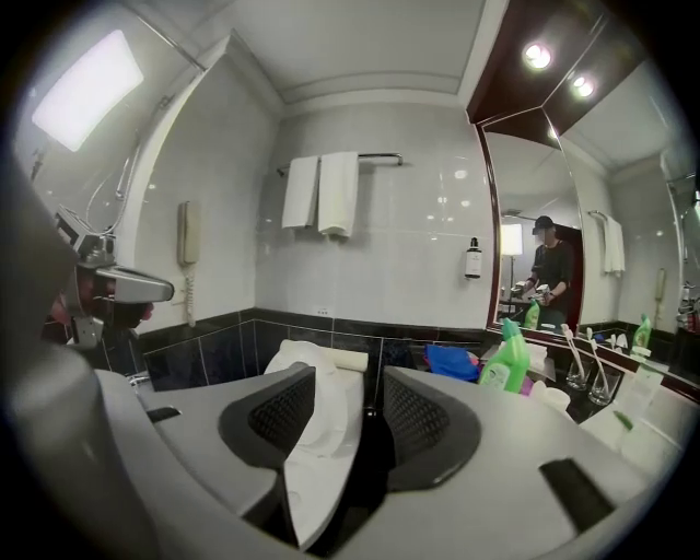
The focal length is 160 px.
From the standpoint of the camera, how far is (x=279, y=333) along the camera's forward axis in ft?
2.63

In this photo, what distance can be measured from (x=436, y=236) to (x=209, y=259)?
0.95 meters

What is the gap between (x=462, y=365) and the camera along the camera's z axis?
43.0 cm

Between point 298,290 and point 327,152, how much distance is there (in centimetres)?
72.4

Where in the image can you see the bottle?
[504, 366]

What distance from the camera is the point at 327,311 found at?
2.453ft

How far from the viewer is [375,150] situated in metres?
0.67

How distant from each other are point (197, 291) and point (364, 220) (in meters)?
0.75

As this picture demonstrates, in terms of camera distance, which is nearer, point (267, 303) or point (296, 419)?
point (296, 419)

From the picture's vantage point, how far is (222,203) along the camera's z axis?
562 mm

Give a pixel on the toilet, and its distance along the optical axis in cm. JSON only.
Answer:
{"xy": [329, 424], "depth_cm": 46.5}

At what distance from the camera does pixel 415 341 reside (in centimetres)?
67.8

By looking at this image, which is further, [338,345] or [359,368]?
[338,345]

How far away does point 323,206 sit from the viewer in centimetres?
63.5

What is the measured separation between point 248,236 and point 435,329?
1.00 meters

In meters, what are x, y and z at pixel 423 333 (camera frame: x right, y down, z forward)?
(0.314, 0.213, 0.669)

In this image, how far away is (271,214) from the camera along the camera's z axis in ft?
2.57

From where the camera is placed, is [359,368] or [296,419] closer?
[296,419]

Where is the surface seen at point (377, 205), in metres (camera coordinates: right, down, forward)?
(0.117, -0.350, 0.684)
